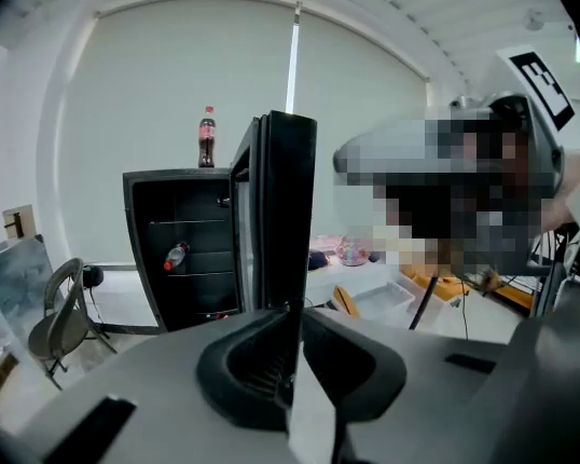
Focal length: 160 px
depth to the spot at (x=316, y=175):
112.6 centimetres.
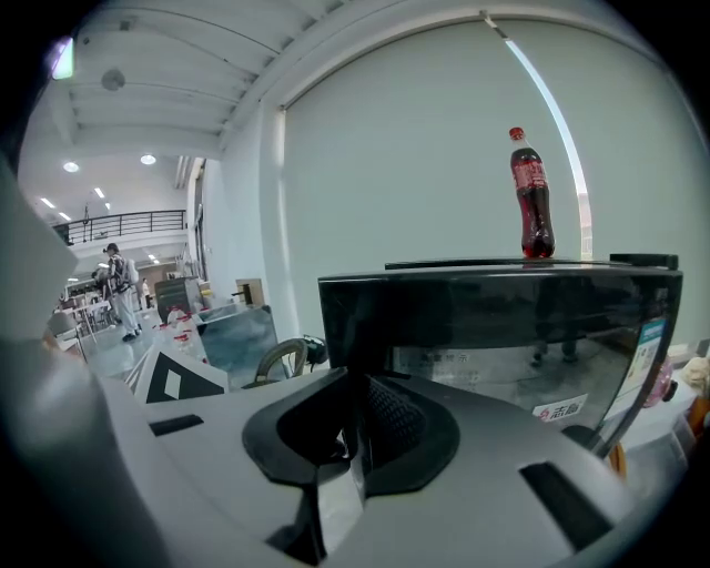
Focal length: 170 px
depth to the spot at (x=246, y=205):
114.2 centimetres.
